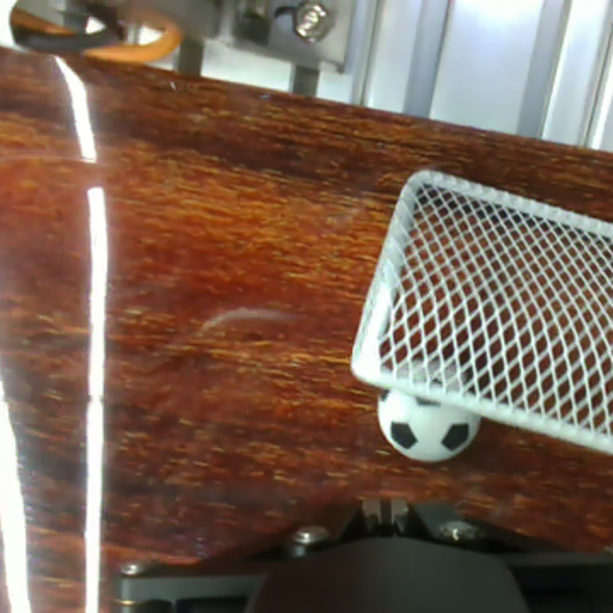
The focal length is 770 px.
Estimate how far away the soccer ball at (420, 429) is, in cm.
25.9
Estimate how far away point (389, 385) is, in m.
0.216
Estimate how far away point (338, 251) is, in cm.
27.5
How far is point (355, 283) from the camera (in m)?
0.277
